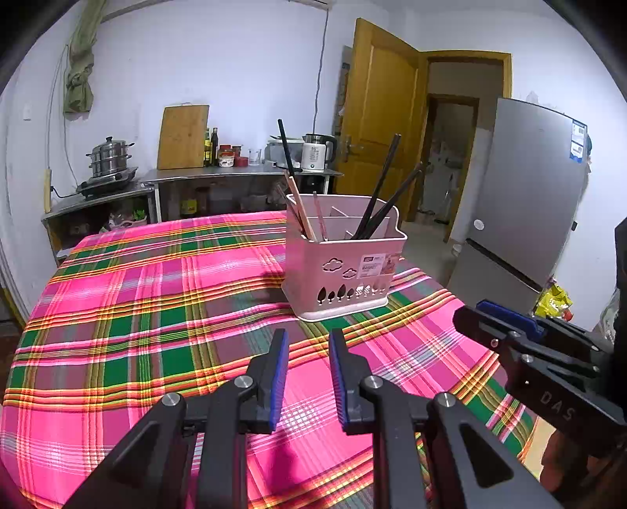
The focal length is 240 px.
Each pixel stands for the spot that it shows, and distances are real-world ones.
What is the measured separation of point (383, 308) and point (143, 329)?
338 mm

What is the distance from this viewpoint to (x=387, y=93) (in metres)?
1.346

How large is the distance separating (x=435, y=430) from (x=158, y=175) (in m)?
1.492

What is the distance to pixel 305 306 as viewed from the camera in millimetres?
305

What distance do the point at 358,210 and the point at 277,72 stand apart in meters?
1.669

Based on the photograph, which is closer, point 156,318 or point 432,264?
point 156,318

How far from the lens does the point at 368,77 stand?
1.216 m

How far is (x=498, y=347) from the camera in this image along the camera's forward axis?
0.102 m

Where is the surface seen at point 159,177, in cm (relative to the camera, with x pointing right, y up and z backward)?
(-79.5, 50.6, -100.9)

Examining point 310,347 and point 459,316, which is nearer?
point 459,316

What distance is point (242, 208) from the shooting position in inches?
62.76

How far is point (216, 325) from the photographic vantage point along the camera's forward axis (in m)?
0.279

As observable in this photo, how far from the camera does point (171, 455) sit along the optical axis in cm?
4.4

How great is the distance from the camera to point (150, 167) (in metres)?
1.247

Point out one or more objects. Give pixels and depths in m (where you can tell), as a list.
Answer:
- plaid tablecloth (156, 313): 0.277 m
- kettle (315, 153): 1.304 m
- pink utensil basket (342, 268): 0.288 m
- steel counter (229, 171): 1.203 m
- grey fridge (521, 195)
- cutting board (182, 137): 1.214 m

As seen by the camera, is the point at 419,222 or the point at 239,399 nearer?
the point at 239,399

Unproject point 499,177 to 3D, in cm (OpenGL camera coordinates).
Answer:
(85.7, 43.9, -78.0)

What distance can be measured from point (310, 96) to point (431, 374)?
6.358ft
